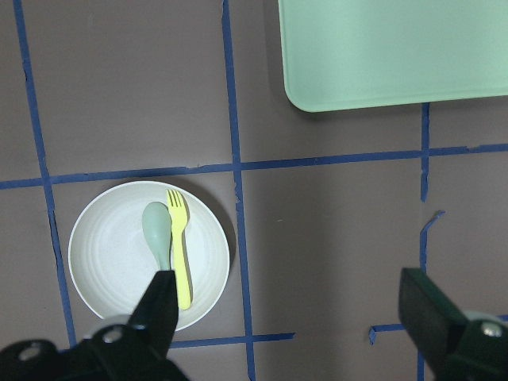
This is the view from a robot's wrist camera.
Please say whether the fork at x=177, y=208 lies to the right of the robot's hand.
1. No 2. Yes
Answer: 1
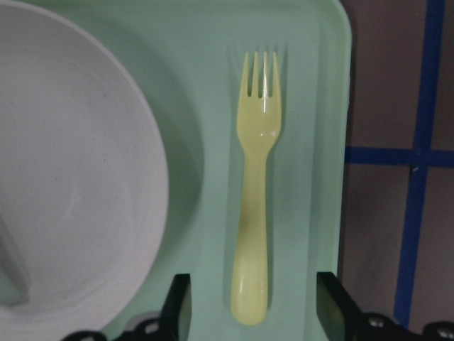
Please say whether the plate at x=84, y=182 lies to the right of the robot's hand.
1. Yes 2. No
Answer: 2
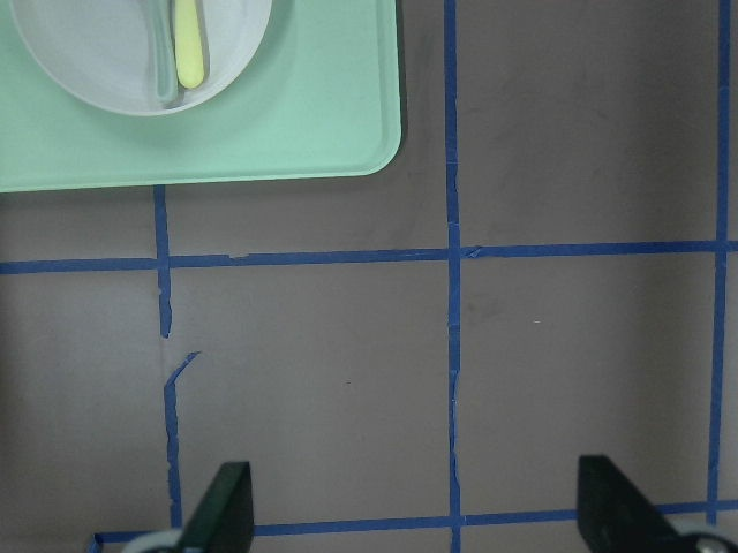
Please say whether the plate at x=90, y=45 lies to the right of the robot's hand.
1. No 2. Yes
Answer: 1
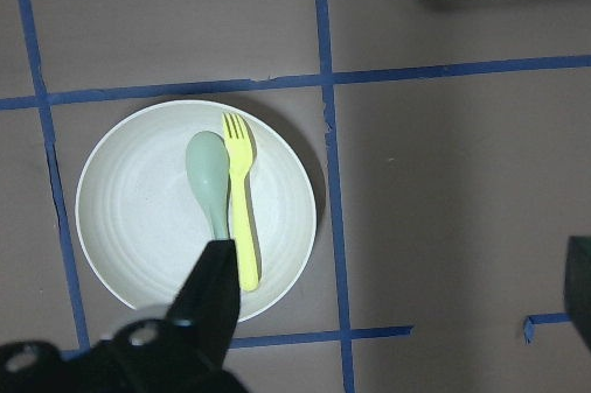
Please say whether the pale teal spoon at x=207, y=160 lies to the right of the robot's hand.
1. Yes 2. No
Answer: 2
